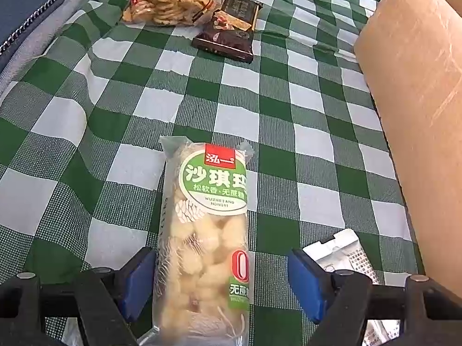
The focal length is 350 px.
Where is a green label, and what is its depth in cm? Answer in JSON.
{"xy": [216, 190], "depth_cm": 16.5}
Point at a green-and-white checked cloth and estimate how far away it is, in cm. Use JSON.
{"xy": [57, 191], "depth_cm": 16.2}
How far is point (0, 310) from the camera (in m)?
0.070
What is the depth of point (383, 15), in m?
0.320
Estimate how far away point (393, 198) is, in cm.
25.0
